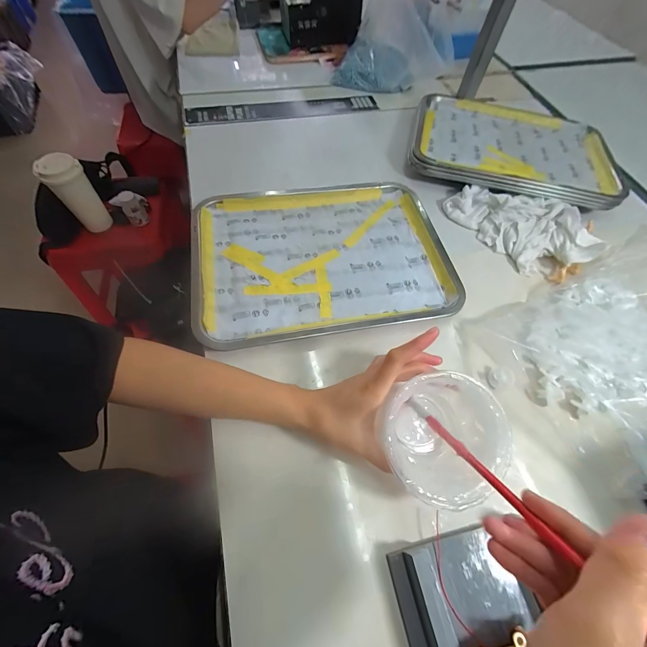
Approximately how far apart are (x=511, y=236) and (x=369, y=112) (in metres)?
0.41

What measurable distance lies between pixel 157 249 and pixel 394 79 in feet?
2.27

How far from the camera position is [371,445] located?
282mm

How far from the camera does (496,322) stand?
0.41 meters

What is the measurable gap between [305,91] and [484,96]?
410 mm

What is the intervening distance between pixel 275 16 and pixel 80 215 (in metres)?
0.80

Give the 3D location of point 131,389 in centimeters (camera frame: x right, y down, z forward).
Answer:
(-18.5, 6.4, 29.7)

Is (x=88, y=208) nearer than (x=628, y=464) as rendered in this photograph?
No

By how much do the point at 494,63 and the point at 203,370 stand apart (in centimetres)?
106.2

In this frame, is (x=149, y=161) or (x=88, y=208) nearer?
(x=88, y=208)

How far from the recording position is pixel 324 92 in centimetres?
67.0

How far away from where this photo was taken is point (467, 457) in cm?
23.5

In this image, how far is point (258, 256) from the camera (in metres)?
0.44

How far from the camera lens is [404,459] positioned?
0.31 m

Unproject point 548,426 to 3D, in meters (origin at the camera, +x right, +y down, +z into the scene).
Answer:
(0.267, 0.122, 0.365)

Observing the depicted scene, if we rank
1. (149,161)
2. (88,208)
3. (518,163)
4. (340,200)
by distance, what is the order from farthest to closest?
(149,161) → (88,208) → (518,163) → (340,200)

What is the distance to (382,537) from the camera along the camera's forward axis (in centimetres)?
29.3

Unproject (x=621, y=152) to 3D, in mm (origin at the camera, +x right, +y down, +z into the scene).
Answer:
(712, -407, 734)

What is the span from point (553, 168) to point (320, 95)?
0.49m

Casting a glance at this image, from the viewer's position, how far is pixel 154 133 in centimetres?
101.6

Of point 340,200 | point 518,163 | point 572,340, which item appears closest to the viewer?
point 572,340

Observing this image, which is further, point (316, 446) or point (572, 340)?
point (572, 340)

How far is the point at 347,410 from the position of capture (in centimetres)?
28.2
